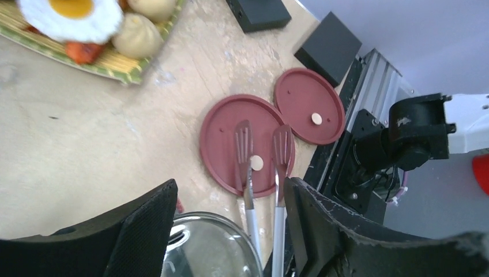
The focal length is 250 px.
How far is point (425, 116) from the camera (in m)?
0.315
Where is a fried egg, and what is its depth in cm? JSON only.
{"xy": [83, 21], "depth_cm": 26.5}
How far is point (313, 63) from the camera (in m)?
0.452
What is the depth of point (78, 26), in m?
0.261
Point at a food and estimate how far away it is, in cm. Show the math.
Position in the image: (136, 41)
Endpoints: (128, 56), (149, 20)
Apparent span = √((149 − 128)² + (56 − 20)²) = 42 px
Real span ≈ 5.1 cm
Distance from the camera = focal length × real span ÷ apparent span = 250 × 5.1 ÷ 42 = 30.4 cm
